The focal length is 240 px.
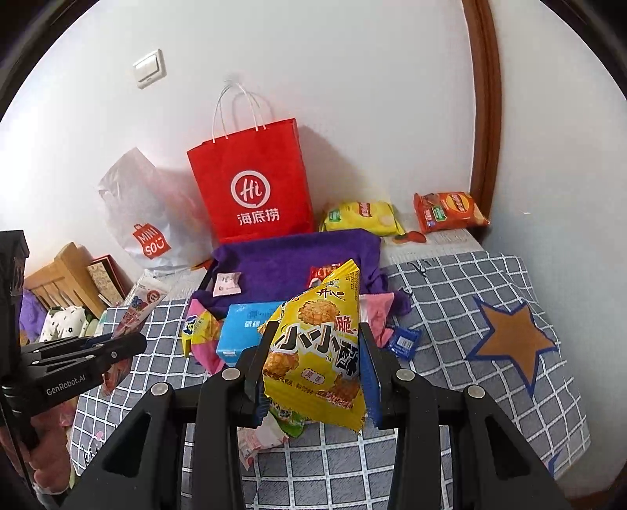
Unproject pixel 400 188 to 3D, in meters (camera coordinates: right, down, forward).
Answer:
(0.215, -0.202, 0.580)

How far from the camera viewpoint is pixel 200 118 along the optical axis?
1.423 ft

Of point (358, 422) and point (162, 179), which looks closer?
point (358, 422)

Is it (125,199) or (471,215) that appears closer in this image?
(125,199)

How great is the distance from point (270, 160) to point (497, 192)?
57.2 cm

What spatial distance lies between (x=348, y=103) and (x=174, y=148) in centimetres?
42.7

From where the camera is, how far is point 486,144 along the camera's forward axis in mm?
448

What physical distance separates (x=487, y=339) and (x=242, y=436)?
0.36 m

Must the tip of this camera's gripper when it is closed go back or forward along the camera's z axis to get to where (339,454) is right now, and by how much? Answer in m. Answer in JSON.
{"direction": "forward", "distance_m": 0.081}

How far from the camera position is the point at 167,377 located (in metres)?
0.31

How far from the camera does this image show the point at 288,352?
86mm

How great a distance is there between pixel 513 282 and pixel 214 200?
25.58 inches

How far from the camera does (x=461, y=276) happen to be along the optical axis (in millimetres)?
398

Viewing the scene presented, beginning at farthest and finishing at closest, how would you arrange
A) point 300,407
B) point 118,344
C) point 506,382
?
point 506,382 → point 118,344 → point 300,407

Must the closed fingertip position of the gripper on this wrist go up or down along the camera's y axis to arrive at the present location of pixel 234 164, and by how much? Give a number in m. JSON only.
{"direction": "up", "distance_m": 0.237}

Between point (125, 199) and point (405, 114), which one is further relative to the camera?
point (405, 114)

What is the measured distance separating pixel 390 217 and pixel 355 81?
12.88 inches

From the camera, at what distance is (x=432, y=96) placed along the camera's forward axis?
0.42m

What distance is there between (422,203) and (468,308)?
0.31 m

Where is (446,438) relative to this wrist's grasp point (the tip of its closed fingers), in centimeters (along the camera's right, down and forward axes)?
(14.7, 16.1, 6.8)

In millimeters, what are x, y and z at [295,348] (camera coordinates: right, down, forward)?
(-9, 31, 88)

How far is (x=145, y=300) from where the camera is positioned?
172mm

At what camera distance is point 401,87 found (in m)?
0.41

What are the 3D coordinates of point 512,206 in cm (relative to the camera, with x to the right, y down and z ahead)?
(48.1, -14.7, 44.0)

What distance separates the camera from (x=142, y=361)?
1.098 ft

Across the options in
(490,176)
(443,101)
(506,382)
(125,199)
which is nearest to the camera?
(506,382)

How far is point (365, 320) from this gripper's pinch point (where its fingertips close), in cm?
18.8
